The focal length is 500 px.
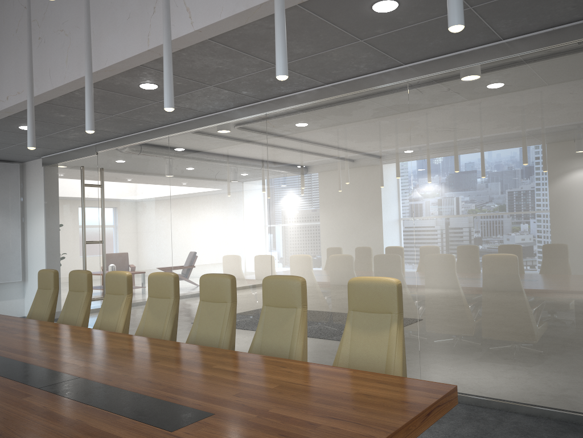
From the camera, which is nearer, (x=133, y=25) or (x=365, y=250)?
(x=133, y=25)

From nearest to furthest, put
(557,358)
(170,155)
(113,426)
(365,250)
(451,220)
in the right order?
(113,426) < (557,358) < (451,220) < (365,250) < (170,155)

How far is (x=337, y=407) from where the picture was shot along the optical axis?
2460mm

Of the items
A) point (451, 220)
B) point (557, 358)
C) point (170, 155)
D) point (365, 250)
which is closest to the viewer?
point (557, 358)

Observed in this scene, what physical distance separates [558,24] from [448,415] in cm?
367

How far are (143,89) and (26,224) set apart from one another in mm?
6478

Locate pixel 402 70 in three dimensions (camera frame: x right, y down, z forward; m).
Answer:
(1.19, -1.59, 5.42)

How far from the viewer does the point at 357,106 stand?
5.79m

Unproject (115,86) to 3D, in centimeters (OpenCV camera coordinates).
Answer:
(-202, -151, 578)

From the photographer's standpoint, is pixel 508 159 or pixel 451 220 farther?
pixel 451 220

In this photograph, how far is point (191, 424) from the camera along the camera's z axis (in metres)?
2.30

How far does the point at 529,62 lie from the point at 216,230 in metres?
4.45

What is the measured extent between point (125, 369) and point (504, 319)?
3447 mm

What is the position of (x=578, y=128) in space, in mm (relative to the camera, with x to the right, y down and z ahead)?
(2515, -790, 4422)

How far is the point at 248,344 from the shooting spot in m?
6.82

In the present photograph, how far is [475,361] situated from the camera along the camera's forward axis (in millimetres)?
4962

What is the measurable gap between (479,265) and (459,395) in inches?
52.0

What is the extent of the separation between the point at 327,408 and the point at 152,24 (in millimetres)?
3745

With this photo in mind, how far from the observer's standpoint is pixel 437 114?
5205 millimetres

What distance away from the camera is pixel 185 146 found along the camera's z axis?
762 centimetres

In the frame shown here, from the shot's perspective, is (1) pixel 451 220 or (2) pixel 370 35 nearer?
(2) pixel 370 35

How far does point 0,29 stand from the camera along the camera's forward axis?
6.57 metres

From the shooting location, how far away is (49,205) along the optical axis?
10130 mm
